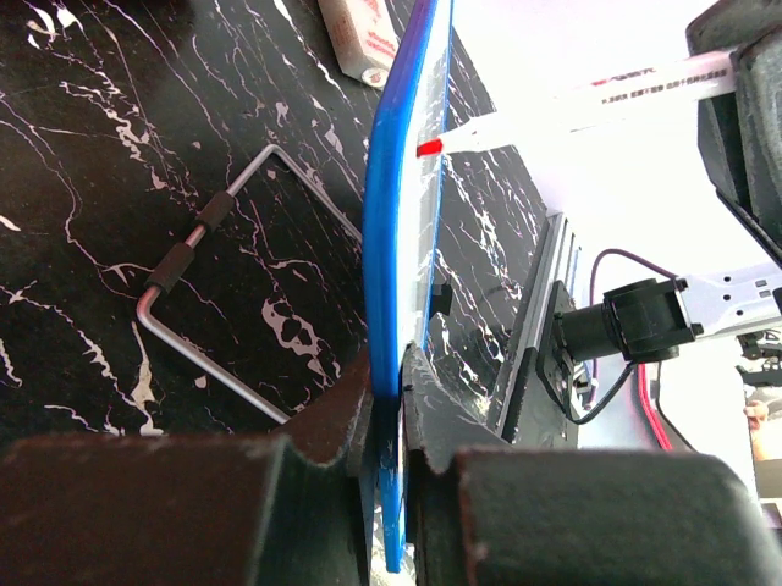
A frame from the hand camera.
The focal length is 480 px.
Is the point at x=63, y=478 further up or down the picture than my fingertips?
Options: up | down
down
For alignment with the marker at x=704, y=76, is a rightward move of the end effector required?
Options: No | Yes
Yes
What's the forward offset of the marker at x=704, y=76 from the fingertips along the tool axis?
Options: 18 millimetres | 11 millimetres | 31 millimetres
31 millimetres
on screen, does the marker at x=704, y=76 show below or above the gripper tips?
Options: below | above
above
